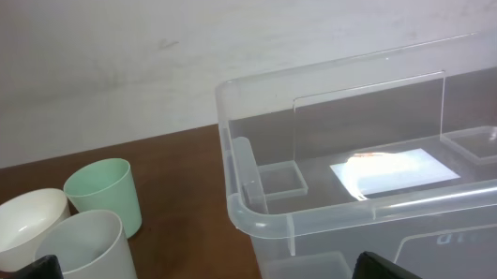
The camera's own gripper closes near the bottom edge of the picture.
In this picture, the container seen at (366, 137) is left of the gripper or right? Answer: right
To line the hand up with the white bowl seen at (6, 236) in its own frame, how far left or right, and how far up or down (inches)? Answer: left: 10.7 in / down: 7.5 in
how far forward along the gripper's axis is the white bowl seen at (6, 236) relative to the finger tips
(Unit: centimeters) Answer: 24.2 cm
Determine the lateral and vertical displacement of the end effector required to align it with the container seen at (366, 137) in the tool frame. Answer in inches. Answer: right: 8.4 in / down: 3.2 in
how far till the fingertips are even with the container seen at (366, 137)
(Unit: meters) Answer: 0.322 m
